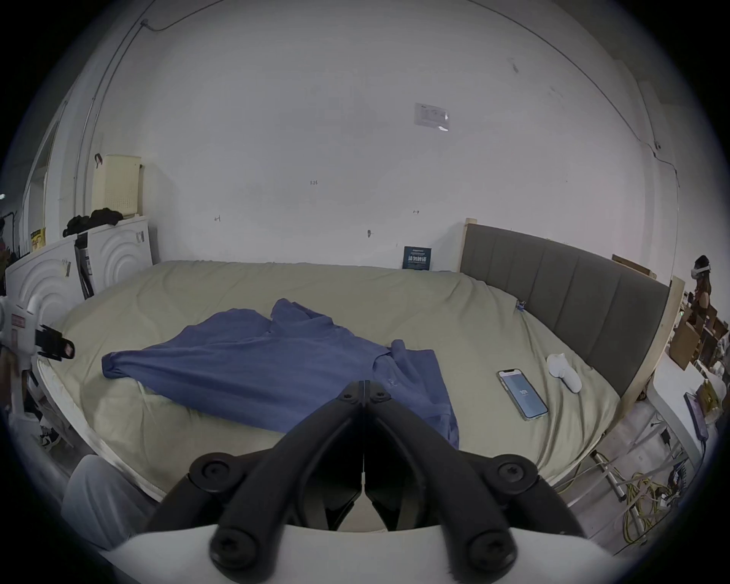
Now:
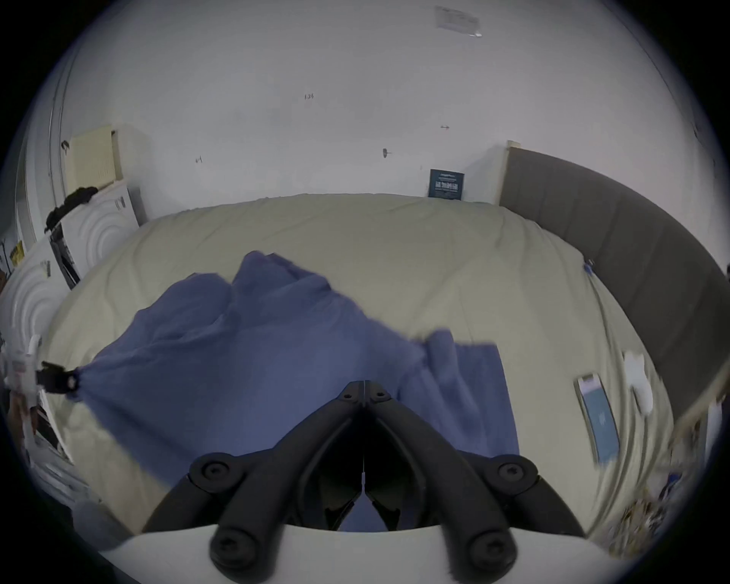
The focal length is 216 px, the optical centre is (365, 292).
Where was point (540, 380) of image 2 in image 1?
[467, 368]
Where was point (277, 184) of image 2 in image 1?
[282, 251]
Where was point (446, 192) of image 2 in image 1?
[417, 264]
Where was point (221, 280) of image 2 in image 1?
[259, 314]
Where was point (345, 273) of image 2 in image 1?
[342, 315]
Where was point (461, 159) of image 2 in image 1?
[429, 237]
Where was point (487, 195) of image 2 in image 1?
[450, 265]
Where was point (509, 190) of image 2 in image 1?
[466, 258]
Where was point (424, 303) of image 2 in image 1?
[391, 331]
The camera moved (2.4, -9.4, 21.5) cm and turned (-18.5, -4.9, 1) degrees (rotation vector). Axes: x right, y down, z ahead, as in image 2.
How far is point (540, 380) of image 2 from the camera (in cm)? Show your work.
Same point in image 1: (467, 368)
Lens distortion: too large to triangulate
Estimated depth ≈ 21.0 cm
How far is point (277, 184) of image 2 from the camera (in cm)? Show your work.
Same point in image 1: (282, 251)
Lens distortion: too large to triangulate
Estimated depth ≈ 93.7 cm
